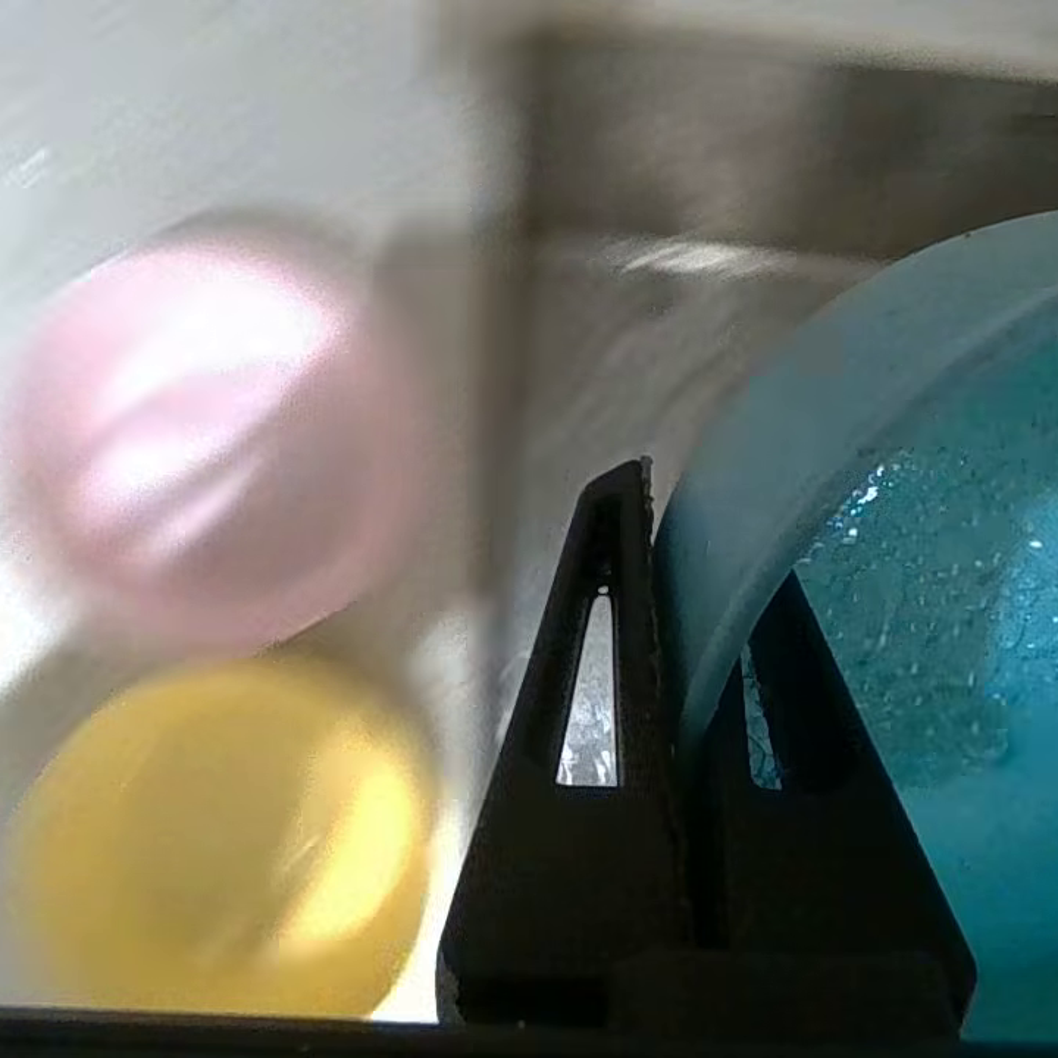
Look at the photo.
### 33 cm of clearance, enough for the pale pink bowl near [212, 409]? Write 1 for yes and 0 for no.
1

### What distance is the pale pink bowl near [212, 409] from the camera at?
I'd say 34.3 cm.

